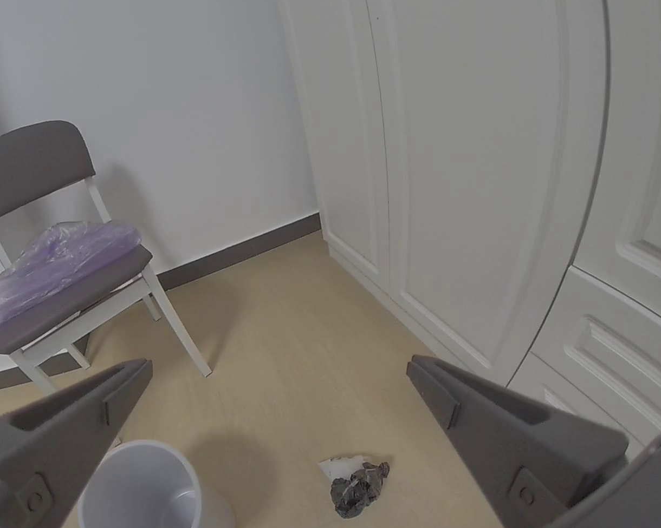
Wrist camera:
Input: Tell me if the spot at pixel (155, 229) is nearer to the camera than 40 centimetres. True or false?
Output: False.
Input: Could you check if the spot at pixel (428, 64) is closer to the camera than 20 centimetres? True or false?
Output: False.
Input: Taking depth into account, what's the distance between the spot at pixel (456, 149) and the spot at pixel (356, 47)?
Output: 30.8 centimetres.
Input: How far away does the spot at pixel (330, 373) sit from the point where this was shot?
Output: 75.7 centimetres.
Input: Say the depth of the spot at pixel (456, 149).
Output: 43.1 centimetres.
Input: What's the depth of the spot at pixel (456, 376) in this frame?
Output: 8.6 centimetres.
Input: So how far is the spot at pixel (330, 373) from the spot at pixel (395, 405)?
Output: 19.0 centimetres.
